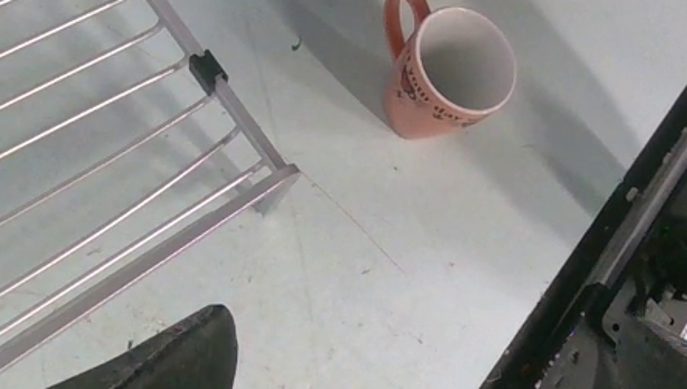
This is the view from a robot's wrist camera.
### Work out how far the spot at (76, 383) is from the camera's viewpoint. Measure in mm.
104mm

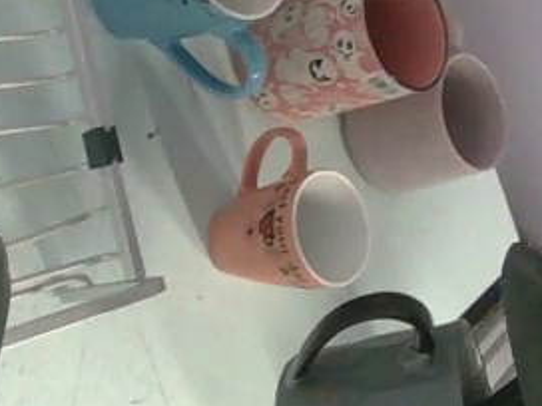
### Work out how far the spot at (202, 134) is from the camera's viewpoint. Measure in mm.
559mm

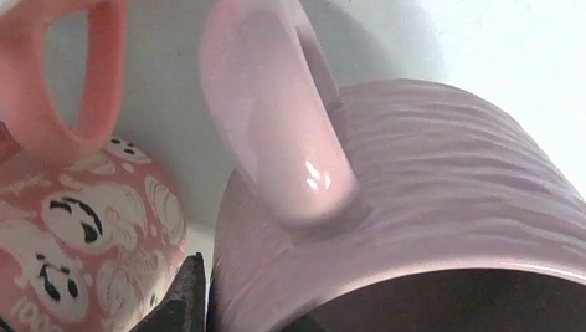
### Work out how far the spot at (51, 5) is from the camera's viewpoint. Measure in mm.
118mm

